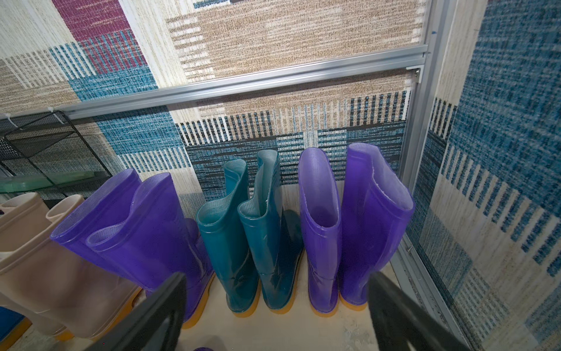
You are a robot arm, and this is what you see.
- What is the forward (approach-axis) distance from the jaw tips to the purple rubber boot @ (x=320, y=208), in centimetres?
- Estimated 13.5 centimetres.
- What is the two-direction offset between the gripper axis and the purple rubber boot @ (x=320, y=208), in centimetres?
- The gripper should go 5.1 centimetres to the right and 5.5 centimetres down.
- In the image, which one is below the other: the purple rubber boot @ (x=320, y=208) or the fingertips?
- In the image, the fingertips are below the purple rubber boot @ (x=320, y=208).
